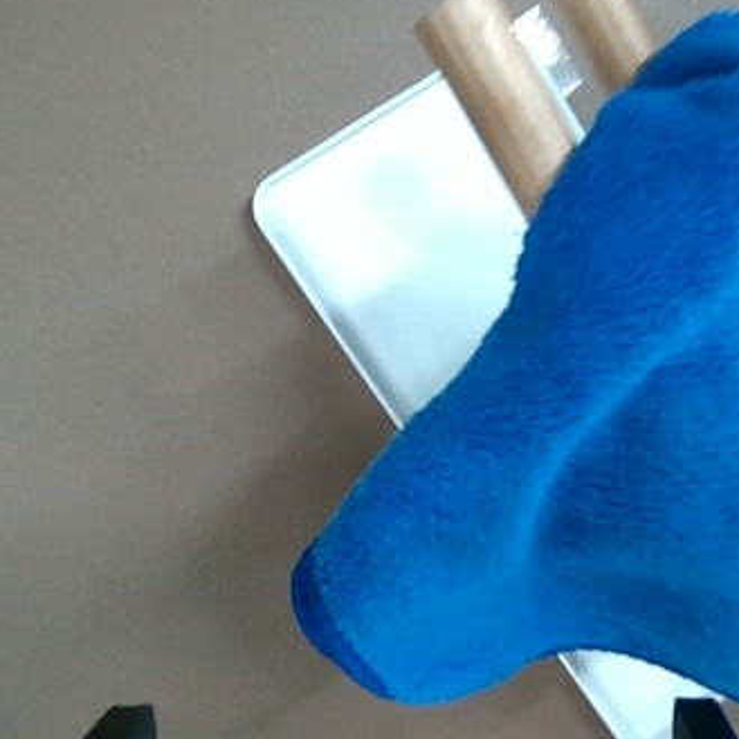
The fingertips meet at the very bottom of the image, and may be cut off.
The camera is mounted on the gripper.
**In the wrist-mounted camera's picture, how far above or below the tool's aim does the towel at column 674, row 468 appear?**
1.9 inches up

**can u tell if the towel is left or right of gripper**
Right

